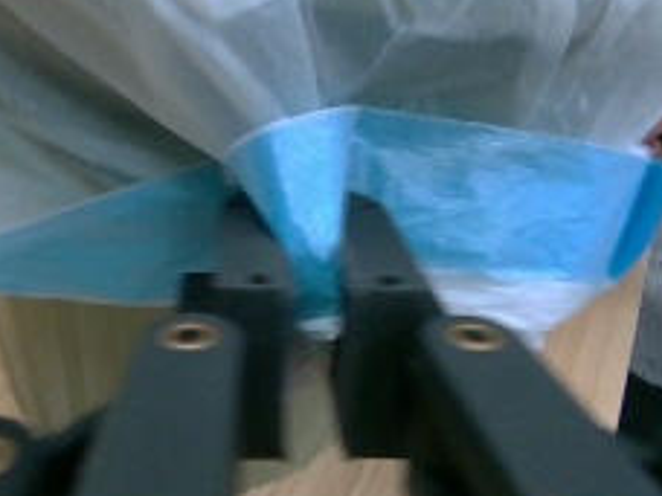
So how far away from us is pixel (x=384, y=7) in this picture? Answer in a sentence. The camera sees pixel (x=384, y=7) at a depth of 3.9 inches.
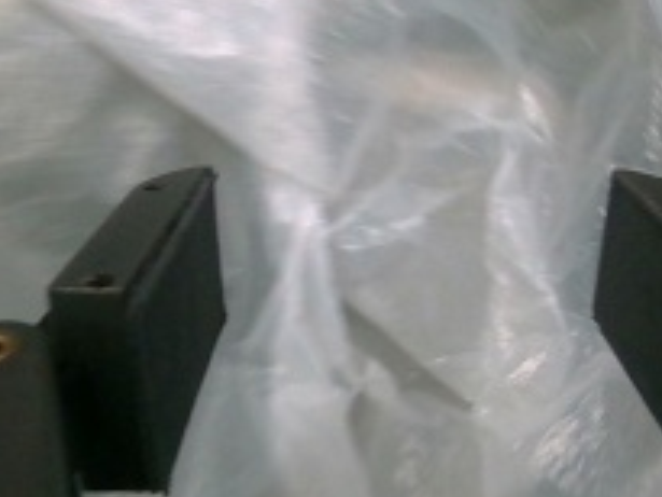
So how far away from us is pixel (x=108, y=275) in this picture? Answer in a sentence. The camera sees pixel (x=108, y=275) at a depth of 3.1 inches.
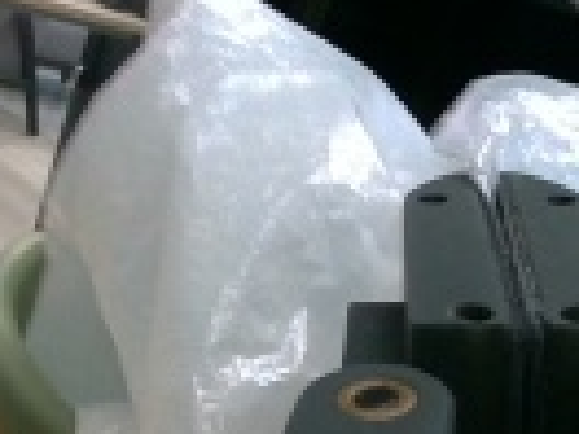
So how far away from us is pixel (x=19, y=177) in this picture? Answer in a sentence. The camera sees pixel (x=19, y=177) at a depth of 126.1 inches.
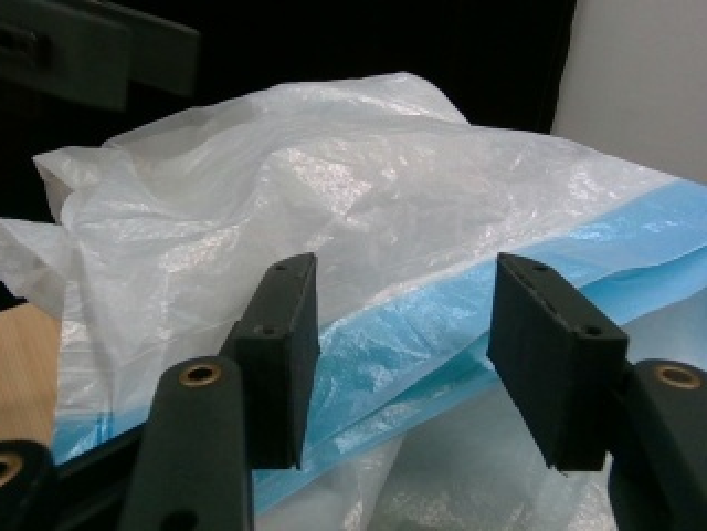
So how far away from us is pixel (x=268, y=441) in this picture? Answer in a sentence. The camera sees pixel (x=268, y=441) at a depth of 3.0 inches.
